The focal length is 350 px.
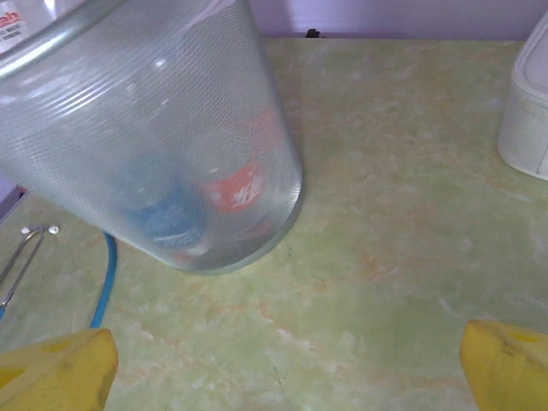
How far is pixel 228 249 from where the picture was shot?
352mm

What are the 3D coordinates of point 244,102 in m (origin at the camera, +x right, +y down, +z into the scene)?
(-0.022, -0.075, 0.255)

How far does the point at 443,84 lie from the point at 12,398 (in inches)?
19.26

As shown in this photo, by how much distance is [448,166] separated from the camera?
0.37 metres

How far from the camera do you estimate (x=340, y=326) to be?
31.4 centimetres

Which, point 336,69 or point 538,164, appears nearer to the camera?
point 538,164

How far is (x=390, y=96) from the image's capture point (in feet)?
1.48

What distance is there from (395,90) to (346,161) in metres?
0.13

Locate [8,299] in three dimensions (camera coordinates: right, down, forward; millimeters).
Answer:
(-346, 122, 459)

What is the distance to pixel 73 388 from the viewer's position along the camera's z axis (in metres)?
0.08

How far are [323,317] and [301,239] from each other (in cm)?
8.7

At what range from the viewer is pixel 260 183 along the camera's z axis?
12.36 inches

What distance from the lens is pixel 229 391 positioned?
0.31 meters

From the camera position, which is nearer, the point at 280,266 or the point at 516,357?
the point at 516,357

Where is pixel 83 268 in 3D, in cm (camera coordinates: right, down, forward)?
(-24.9, 8.2, 46.0)

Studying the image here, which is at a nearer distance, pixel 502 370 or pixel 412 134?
pixel 502 370

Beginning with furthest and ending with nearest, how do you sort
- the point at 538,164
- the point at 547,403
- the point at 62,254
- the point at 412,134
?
the point at 62,254 → the point at 412,134 → the point at 538,164 → the point at 547,403

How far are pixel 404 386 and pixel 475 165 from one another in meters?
0.23

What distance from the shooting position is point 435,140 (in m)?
0.39

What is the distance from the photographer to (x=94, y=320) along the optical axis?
15.79 inches

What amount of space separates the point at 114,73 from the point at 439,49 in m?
0.45

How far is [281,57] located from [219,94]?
0.40 meters

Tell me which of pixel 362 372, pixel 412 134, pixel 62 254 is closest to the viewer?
pixel 362 372
